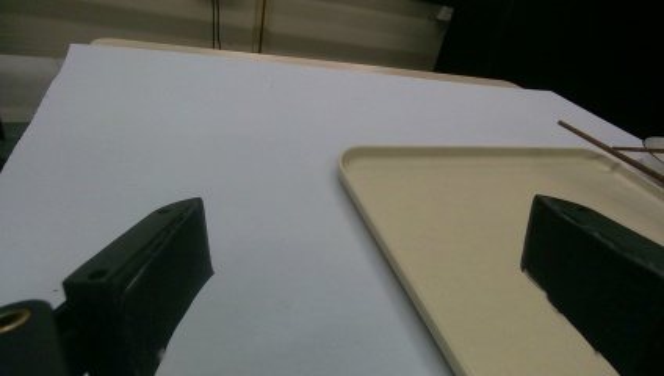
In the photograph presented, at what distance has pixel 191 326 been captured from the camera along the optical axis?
163 mm

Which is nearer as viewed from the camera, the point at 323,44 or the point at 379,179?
the point at 379,179

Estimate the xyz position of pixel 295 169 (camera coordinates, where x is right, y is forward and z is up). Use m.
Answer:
(-0.031, 0.281, 0.015)

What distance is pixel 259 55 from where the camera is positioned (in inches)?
23.60

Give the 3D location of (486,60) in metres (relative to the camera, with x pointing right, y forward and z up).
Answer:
(0.510, 1.119, 0.424)

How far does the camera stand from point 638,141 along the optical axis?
544mm

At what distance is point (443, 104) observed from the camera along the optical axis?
1.569 ft

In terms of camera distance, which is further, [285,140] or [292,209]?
[285,140]

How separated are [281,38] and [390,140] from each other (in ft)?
4.113

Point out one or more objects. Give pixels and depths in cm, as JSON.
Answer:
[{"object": "tray", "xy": [470, 235], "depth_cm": 25.9}]

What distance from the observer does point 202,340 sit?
15.9 centimetres

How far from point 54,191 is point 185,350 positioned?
142 mm

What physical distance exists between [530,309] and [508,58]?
3.609ft

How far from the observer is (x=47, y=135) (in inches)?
10.00

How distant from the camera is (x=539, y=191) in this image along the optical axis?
0.335 metres

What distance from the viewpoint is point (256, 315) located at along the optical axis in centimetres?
17.4

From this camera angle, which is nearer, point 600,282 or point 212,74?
point 600,282

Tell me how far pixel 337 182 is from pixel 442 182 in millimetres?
100
